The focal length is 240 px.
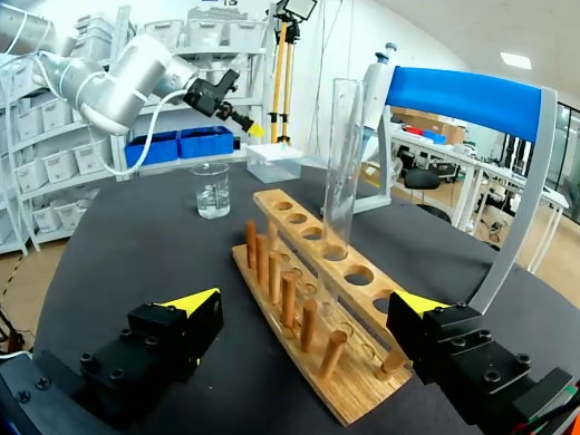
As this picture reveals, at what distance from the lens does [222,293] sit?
245mm

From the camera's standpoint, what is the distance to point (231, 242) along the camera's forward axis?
1.094ft

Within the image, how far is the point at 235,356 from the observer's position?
0.583 ft

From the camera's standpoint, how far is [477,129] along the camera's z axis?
156.21 inches

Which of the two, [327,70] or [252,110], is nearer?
[252,110]

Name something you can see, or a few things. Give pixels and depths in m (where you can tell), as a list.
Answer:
- rack (281, 230)
- tube (341, 163): 0.140 m

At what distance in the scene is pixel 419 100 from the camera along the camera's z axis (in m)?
0.249

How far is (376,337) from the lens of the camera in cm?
19.4

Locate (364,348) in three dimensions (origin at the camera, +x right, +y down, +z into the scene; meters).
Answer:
(0.061, 0.113, 0.172)

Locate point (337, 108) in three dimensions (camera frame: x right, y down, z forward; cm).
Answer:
(2.7, -6.3, 12.5)

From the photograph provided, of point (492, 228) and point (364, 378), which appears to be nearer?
point (364, 378)

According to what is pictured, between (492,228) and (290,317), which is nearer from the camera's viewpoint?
(290,317)

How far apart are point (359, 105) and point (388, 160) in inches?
12.81

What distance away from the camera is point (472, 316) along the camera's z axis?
0.193 feet

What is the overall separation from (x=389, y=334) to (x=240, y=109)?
7.740 ft

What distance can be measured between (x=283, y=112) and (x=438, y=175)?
2.461 metres

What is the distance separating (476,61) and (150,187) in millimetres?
5994

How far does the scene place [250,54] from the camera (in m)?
1.495
